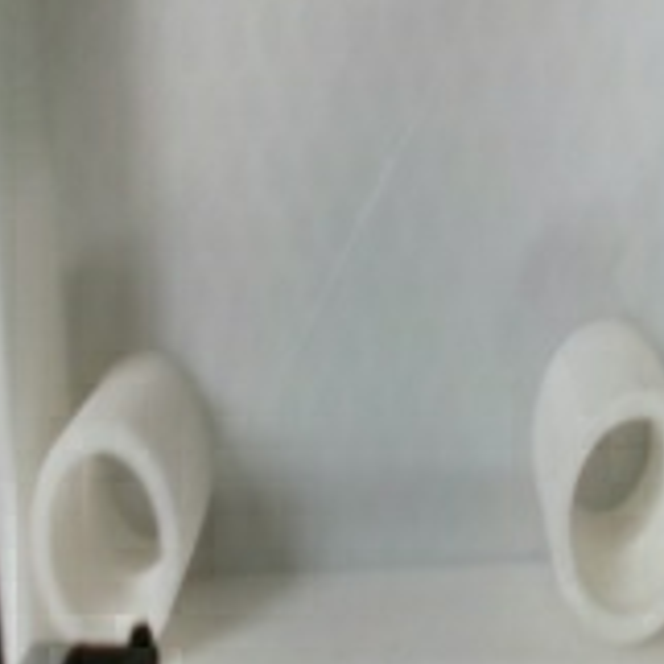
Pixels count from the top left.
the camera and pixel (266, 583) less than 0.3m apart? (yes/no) Yes
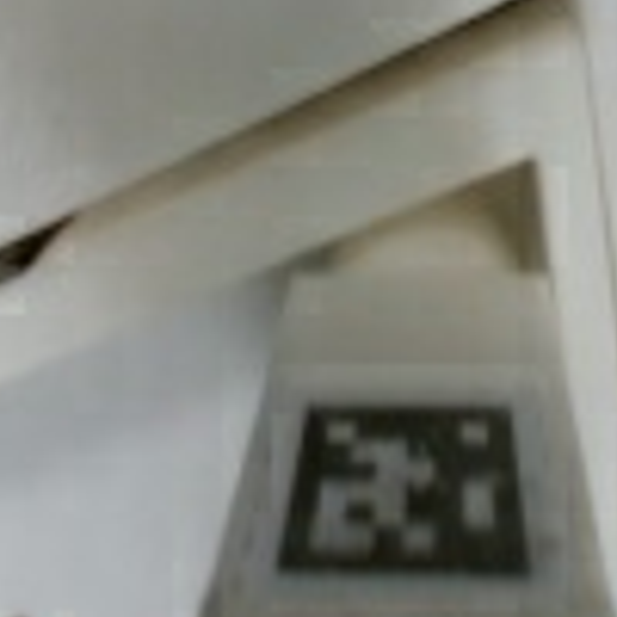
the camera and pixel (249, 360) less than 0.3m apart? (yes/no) Yes
